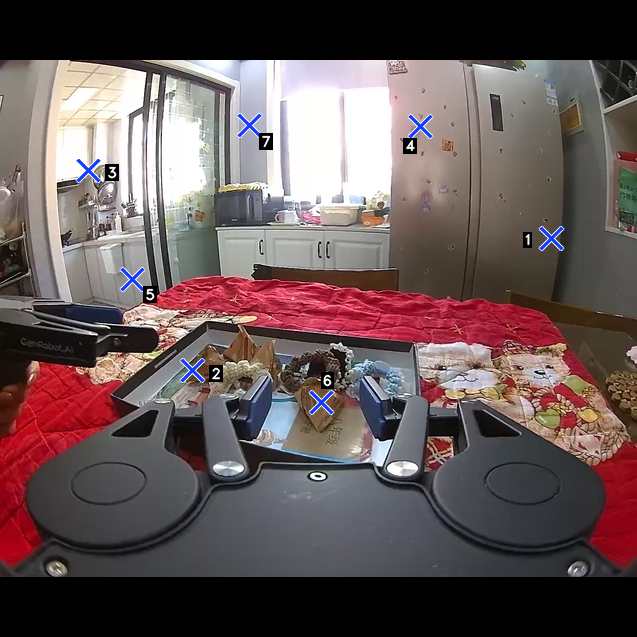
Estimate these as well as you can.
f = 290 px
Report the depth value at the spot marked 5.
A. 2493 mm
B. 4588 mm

A. 2493 mm

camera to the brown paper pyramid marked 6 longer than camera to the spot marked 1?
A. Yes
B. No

B. No

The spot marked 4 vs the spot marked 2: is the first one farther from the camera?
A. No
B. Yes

B. Yes

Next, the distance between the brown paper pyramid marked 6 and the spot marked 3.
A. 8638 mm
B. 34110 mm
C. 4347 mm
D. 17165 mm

C. 4347 mm

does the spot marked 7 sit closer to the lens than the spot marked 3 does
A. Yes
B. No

A. Yes

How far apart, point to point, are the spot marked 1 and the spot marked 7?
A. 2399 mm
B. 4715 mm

A. 2399 mm

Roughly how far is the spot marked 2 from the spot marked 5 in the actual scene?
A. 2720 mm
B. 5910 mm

A. 2720 mm

